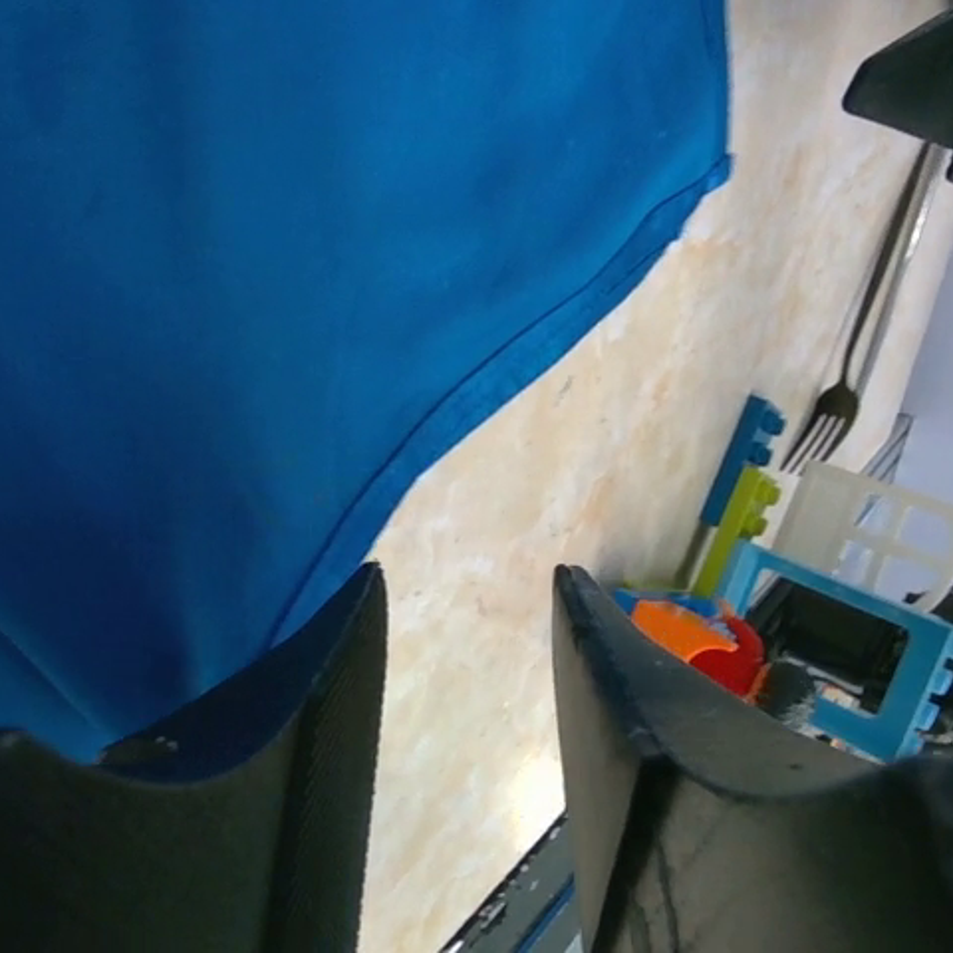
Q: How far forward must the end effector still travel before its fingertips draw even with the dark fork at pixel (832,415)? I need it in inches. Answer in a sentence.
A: Ignoring sideways offset, the dark fork at pixel (832,415) is ahead of the fingertips along the gripper's pointing direction by 10.6in.
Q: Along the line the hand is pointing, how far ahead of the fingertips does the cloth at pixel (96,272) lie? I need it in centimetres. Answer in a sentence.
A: Along the tool axis, the cloth at pixel (96,272) sits beyond the tool tip by 2.0cm.
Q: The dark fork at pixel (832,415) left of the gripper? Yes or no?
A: No
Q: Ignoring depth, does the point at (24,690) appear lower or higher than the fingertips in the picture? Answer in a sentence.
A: The point at (24,690) is lower in the picture.
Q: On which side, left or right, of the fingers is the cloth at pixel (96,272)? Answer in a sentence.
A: To center on the cloth at pixel (96,272), the arm must translate left.
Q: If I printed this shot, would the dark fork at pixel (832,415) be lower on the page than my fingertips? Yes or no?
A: No.
